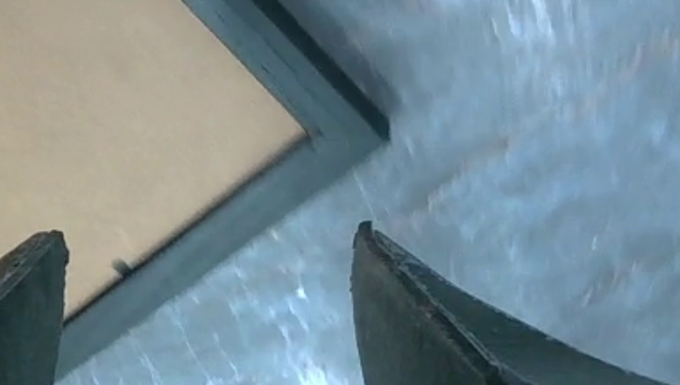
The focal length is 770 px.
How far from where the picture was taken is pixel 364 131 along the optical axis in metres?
0.22

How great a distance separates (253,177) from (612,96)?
4.07 inches

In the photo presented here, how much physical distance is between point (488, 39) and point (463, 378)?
5.76 inches

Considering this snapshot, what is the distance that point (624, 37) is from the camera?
215 mm

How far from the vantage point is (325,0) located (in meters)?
0.21

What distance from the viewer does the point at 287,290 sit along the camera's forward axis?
261mm

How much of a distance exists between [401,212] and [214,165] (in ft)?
0.20

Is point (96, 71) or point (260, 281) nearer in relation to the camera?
point (96, 71)

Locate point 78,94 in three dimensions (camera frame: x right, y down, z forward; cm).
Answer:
(-8.1, -3.0, 22.6)

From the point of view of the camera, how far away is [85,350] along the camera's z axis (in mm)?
269

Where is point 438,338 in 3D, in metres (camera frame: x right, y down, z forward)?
(0.011, 0.017, 0.096)

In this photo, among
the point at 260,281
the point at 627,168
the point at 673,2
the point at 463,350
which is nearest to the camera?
the point at 463,350

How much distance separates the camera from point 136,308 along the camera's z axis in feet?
0.85

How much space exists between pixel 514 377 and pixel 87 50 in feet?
0.58

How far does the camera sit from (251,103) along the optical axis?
224 millimetres

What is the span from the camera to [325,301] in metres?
0.26

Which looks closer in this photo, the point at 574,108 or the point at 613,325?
the point at 574,108

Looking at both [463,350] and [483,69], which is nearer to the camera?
[463,350]

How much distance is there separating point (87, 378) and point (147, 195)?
9.2cm

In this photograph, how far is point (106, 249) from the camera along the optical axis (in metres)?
0.25

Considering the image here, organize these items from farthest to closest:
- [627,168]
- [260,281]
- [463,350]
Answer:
[260,281], [627,168], [463,350]

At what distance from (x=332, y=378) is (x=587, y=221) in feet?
0.34

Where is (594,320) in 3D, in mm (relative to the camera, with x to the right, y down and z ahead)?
(79, 40, 261)
